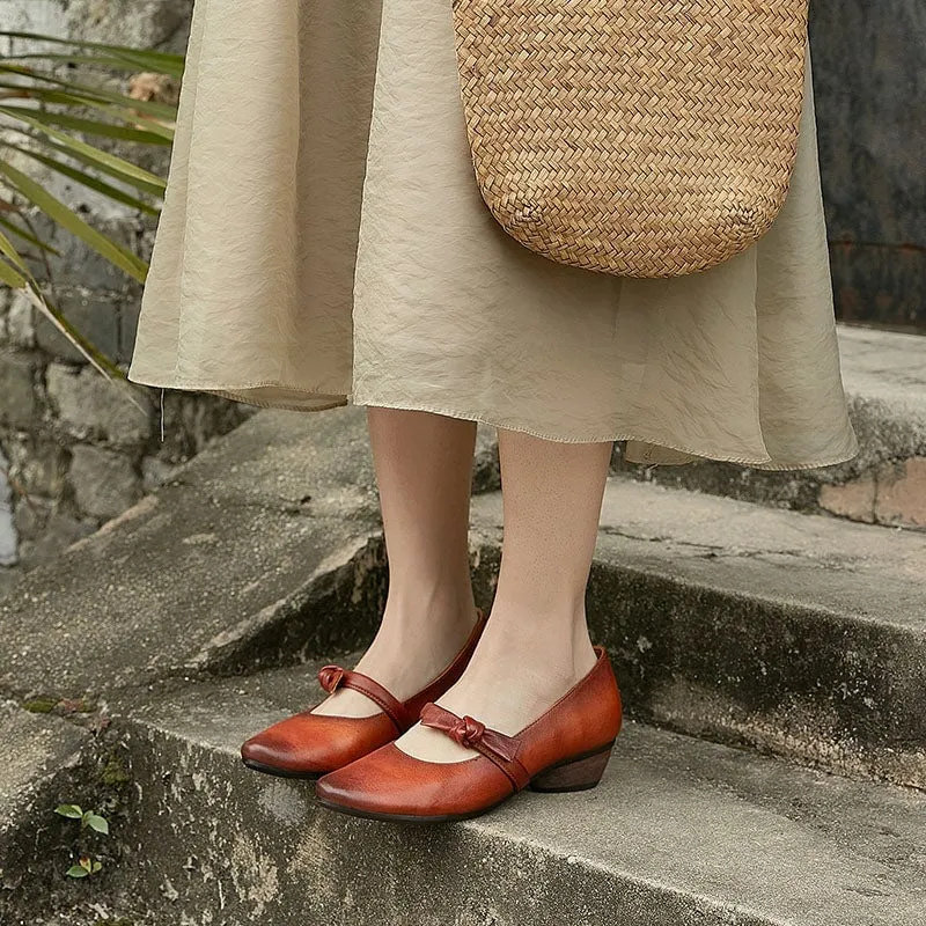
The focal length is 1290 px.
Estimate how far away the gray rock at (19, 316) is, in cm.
307.2
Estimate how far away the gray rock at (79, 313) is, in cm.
291.0
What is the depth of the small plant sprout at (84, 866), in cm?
143.9
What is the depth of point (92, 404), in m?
2.969
